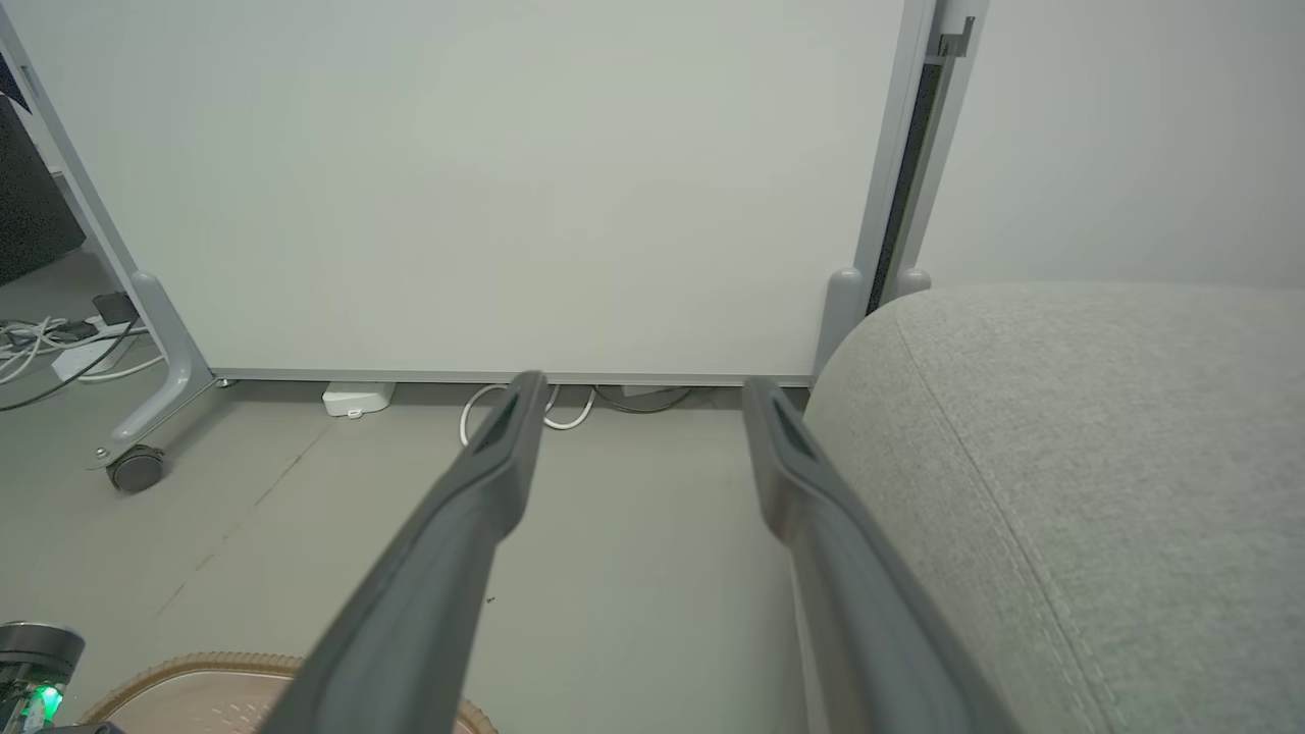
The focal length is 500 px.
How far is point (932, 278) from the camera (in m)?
0.607
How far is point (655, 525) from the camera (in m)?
0.594
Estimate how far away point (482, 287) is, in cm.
64.8
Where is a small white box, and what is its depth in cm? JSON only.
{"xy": [357, 398], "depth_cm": 76.9}
